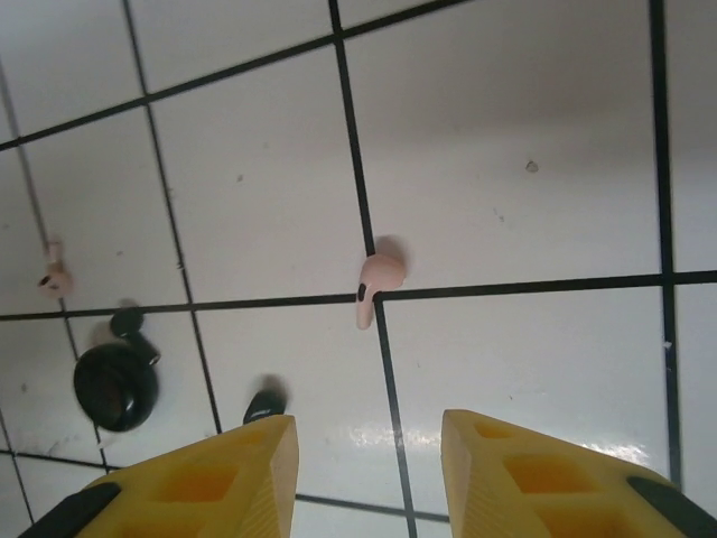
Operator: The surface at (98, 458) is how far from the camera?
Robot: about 27.8 centimetres
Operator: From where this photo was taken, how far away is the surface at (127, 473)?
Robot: about 6.7 centimetres
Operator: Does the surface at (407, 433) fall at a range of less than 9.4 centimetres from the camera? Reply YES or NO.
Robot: NO
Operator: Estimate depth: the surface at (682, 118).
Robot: about 13.0 centimetres
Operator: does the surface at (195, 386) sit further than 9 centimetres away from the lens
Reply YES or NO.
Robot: YES
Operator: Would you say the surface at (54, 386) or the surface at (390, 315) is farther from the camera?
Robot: the surface at (54, 386)
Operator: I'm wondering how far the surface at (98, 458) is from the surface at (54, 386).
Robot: about 5.4 centimetres
